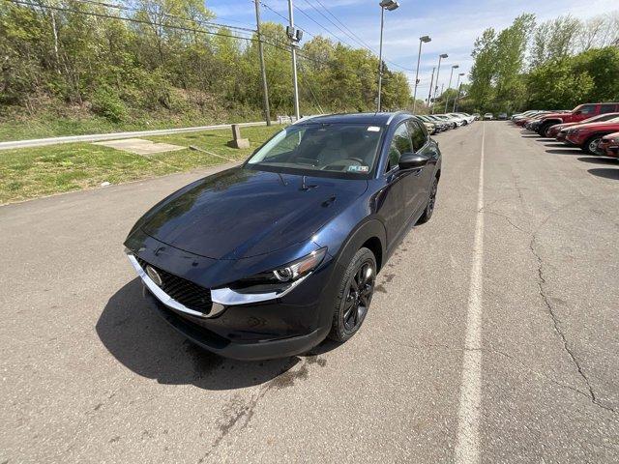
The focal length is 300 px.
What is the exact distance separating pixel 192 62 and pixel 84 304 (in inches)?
1247

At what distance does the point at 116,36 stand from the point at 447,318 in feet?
96.2

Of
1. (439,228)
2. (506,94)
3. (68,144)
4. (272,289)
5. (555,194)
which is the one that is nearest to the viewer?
(272,289)

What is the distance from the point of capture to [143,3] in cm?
2734

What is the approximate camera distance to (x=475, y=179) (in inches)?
308

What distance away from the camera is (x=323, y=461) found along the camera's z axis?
5.15 ft

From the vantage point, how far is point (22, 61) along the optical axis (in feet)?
57.8

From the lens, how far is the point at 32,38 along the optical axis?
707 inches

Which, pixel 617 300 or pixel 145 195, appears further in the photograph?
pixel 145 195

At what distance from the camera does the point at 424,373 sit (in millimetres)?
2084

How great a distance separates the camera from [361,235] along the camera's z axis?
2.20m

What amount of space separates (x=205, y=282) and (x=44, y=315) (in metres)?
2.12

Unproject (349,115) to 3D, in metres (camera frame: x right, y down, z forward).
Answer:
(0.50, -1.45, 3.73)

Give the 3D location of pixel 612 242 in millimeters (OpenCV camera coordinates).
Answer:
(4003, 134, 3967)

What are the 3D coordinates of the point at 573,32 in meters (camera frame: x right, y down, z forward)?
(50.62, -38.36, 57.72)

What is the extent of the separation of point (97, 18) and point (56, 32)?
302 centimetres

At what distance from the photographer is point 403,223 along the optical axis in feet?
10.7

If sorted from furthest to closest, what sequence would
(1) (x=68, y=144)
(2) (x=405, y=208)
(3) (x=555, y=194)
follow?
(1) (x=68, y=144) → (3) (x=555, y=194) → (2) (x=405, y=208)

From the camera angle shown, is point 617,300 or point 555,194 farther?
point 555,194

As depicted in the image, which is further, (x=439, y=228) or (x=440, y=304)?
(x=439, y=228)

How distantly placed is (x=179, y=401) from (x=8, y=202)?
23.4 ft

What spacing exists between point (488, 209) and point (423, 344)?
4.08 m

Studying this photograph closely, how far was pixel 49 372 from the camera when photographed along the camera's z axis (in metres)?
2.11
